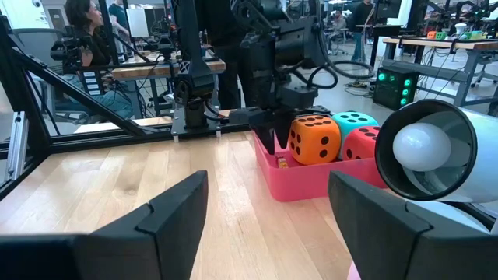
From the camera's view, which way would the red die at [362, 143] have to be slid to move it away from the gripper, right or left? right
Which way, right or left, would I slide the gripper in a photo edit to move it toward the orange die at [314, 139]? right
